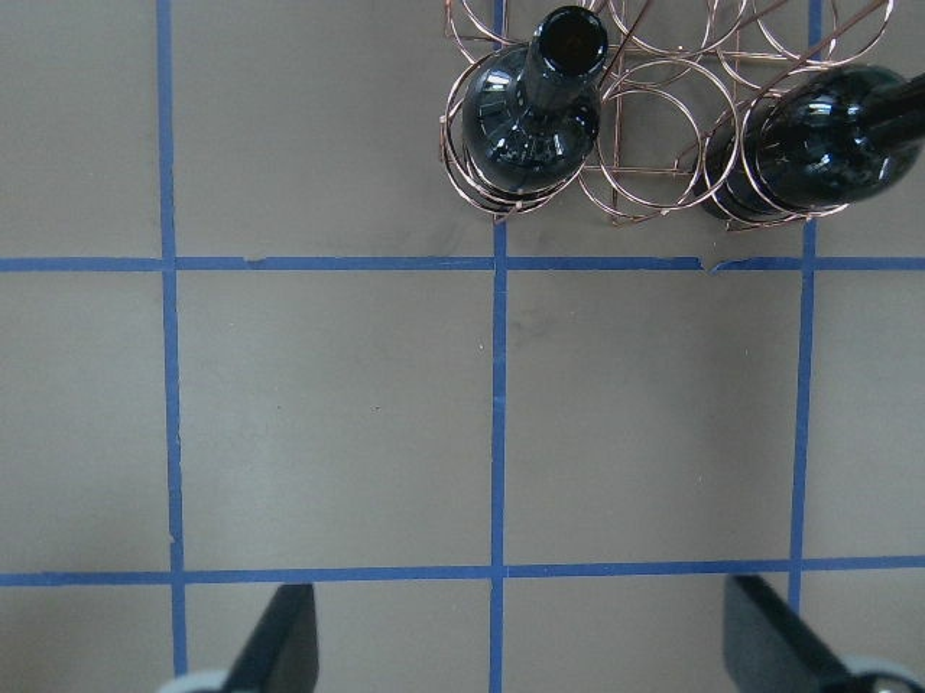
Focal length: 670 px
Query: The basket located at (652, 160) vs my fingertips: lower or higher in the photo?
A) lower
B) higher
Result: B
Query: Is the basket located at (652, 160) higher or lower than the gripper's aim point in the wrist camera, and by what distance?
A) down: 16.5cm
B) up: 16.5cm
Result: B
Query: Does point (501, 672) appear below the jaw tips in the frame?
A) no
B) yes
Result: B
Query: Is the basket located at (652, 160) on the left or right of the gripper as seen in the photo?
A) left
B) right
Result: B
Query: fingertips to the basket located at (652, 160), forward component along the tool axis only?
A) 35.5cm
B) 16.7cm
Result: A
